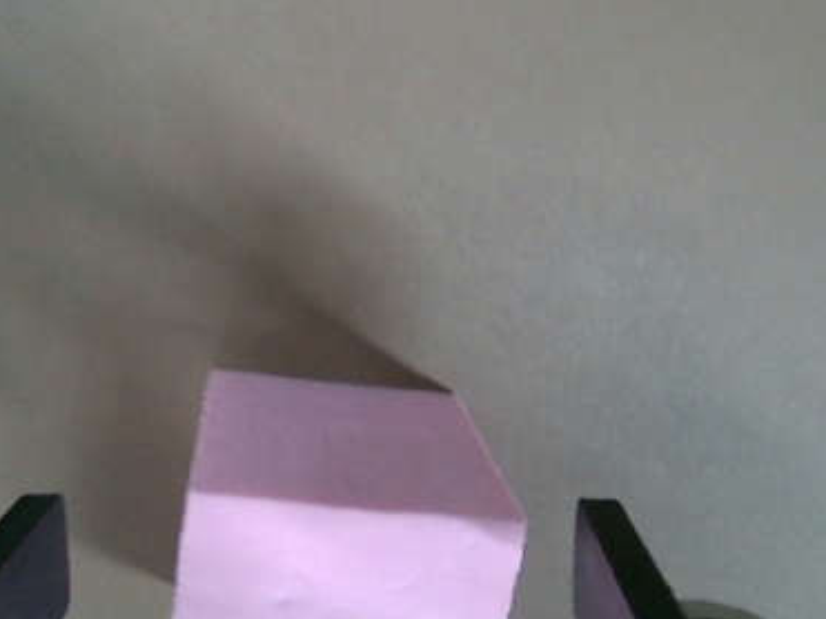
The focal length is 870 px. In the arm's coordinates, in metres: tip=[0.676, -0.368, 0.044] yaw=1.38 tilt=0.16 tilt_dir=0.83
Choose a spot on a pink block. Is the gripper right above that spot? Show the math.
Pink block: pixel (355, 535)
Where the gripper would land: (320, 547)
Error right in the picture ≈ 0.006 m
Error up in the picture ≈ 0.008 m
Picture right, in the arm's axes = (cos(yaw), sin(yaw)) = (cos(1.38), sin(1.38)) = (0.190, 0.982)
Picture up, in the arm's axes = (-sin(yaw), cos(yaw)) = (-0.982, 0.190)
Move = error right × picture right + error up × picture up = 0.006 × (0.190, 0.982) + 0.008 × (-0.982, 0.190) = (-0.007, 0.007) m
Goal = tip + move = (0.676, -0.368) + (-0.007, 0.007) = (0.669, -0.361) m
Length of the move = √((-0.007)² + 0.007²) = 0.010 m
Lined up (within 0.02 m)? 0.010 < 0.02, so yes
